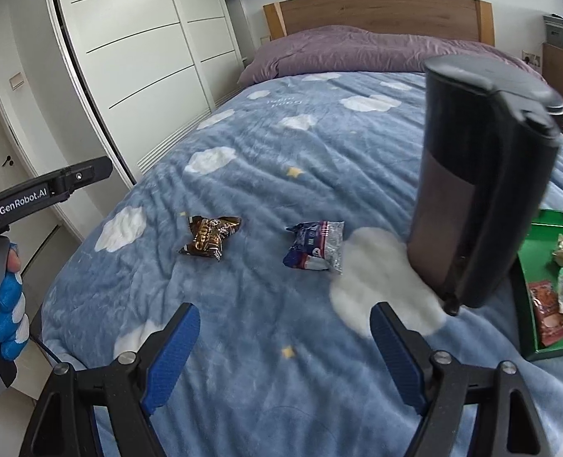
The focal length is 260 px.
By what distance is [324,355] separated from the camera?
235mm

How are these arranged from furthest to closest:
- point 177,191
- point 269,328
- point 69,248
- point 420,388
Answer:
point 69,248
point 177,191
point 269,328
point 420,388

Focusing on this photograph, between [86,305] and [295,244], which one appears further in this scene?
[86,305]

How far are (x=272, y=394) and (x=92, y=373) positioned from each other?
20.5cm

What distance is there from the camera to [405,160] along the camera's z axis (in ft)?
1.360

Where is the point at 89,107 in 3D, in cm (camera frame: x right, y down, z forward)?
(-76.7, -49.1, 72.1)

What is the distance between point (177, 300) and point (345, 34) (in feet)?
4.982

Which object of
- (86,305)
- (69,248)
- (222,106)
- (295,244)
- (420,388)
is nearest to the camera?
(420,388)

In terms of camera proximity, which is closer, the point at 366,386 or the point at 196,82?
the point at 366,386

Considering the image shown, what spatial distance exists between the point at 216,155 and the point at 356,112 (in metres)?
0.384

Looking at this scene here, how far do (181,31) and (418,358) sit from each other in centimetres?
163.1

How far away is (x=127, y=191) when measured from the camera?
1.015 meters

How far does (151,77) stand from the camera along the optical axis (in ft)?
3.228

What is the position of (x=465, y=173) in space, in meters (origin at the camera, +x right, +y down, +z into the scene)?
(0.137, -0.042, 0.153)

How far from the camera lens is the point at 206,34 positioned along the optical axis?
1.241 m

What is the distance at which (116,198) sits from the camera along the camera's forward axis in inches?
43.83

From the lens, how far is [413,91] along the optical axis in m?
0.675

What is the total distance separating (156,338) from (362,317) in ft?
0.726

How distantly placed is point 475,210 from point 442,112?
80mm

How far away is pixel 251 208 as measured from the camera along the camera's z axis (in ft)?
1.369

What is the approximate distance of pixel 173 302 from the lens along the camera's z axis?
12.96 inches

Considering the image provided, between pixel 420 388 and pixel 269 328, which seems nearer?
pixel 420 388

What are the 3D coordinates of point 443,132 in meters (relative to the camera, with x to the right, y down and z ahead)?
(0.121, -0.074, 0.156)
